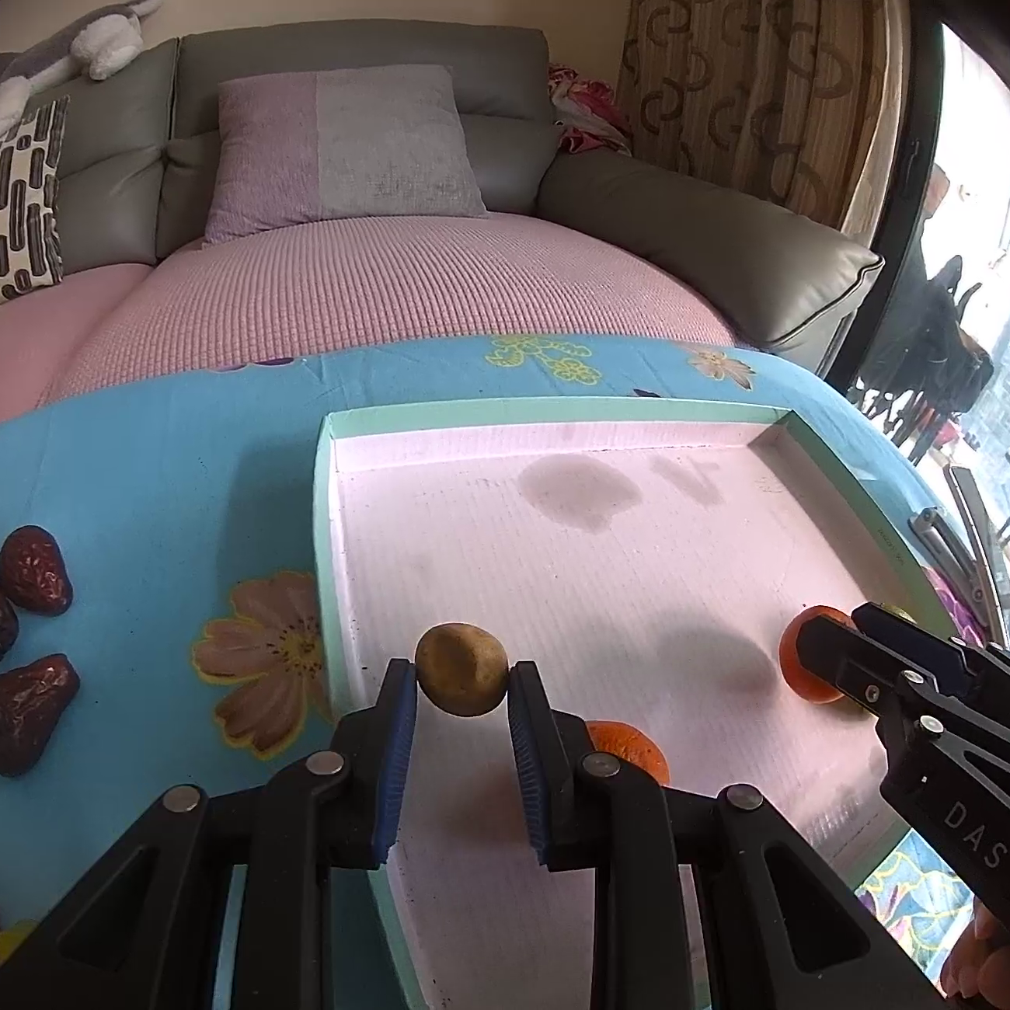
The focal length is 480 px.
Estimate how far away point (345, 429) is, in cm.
19.0
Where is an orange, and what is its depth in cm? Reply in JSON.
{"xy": [618, 738], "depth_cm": 11.1}
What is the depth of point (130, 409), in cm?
23.0
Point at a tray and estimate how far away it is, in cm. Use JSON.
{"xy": [640, 548], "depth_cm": 19.4}
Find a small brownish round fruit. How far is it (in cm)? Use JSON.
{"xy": [463, 664], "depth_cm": 11.5}
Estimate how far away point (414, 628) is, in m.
0.161
